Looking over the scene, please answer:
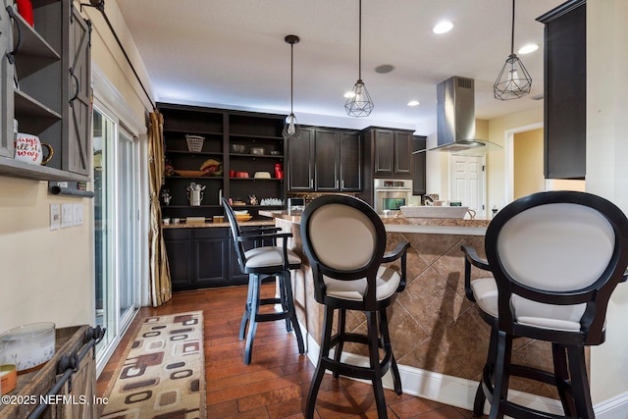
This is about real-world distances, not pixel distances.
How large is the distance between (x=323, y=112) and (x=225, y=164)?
2.03m

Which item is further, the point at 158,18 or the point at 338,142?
the point at 338,142

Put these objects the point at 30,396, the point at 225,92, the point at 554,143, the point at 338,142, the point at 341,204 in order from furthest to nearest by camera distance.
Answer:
1. the point at 338,142
2. the point at 225,92
3. the point at 554,143
4. the point at 341,204
5. the point at 30,396

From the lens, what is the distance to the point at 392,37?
283 centimetres

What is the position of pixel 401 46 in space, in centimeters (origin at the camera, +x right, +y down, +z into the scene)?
(90, -167, 300)

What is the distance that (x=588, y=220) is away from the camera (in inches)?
40.4

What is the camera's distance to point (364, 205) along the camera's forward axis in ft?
4.55

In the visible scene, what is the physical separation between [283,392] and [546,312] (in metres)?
1.50

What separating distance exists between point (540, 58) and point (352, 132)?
9.19ft

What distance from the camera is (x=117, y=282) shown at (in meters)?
2.61

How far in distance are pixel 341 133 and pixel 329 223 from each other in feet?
13.6

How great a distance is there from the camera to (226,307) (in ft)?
11.1

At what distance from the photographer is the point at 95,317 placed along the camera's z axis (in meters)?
1.99

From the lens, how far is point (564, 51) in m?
1.73

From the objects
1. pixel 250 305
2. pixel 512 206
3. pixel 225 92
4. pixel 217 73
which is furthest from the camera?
pixel 225 92

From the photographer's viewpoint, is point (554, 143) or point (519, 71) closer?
point (554, 143)

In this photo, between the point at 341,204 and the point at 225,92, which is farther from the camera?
the point at 225,92

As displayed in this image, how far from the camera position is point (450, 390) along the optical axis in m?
1.72

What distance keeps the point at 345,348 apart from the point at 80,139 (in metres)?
1.92

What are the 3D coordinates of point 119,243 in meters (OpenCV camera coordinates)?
(-1.84, 0.32, 2.77)

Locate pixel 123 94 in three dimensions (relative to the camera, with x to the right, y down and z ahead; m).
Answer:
(-1.65, -0.99, 2.53)

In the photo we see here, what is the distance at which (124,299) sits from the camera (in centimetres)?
304

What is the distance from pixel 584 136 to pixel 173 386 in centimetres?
290
